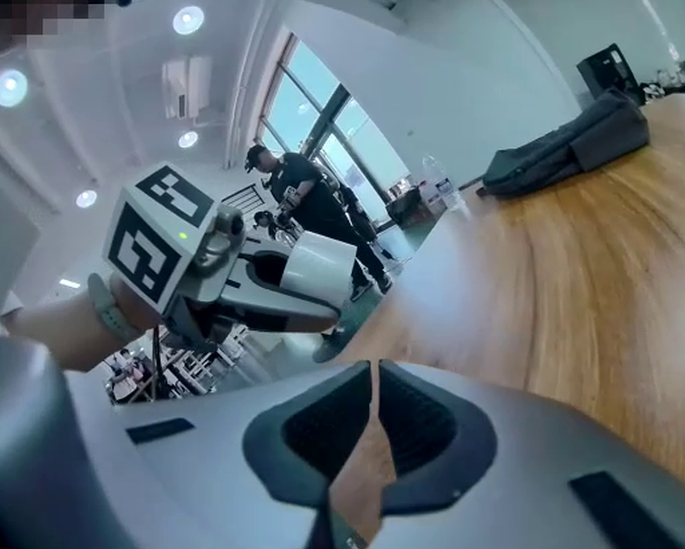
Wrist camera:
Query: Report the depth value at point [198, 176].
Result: About 5292 mm.
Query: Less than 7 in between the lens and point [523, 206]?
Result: No.
